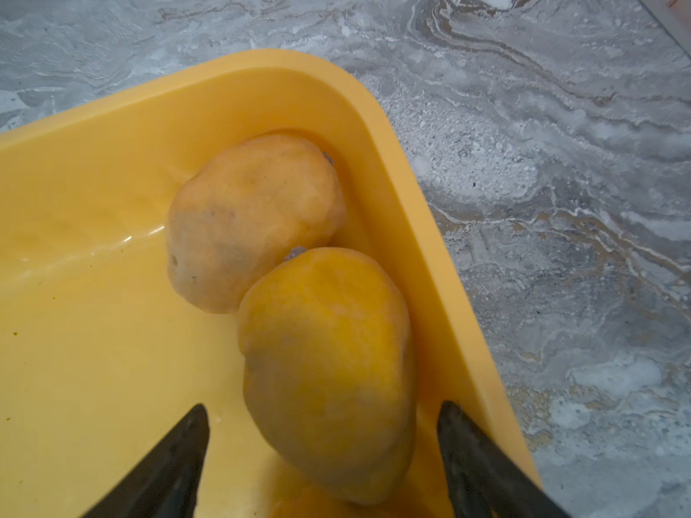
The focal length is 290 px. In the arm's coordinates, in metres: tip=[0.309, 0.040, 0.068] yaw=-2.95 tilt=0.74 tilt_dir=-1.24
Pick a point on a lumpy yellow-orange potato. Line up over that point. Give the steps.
Lumpy yellow-orange potato: at (322, 340)
Where the gripper would land: (327, 420)
Gap right in the picture ≈ 0.000 m
Gap up in the picture ≈ 0.023 m
Picture right, in the arm's axes = (cos(yaw), sin(yaw)) = (cos(-2.95), sin(-2.95)) = (-0.982, -0.190)
Picture up, in the arm's axes = (-sin(yaw), cos(yaw)) = (0.190, -0.982)
Move = gap right × picture right + gap up × picture up = 0.000 × (-0.982, -0.190) + 0.023 × (0.190, -0.982) = (0.004, -0.023) m
Goal = tip + move = (0.309, 0.040) + (0.004, -0.023) = (0.313, 0.017) m
Distance to move = √(0.004² + (-0.023)²) = 0.023 m
Lined up before the move (within 0.02 m)? 0.023 ≥ 0.02, so no
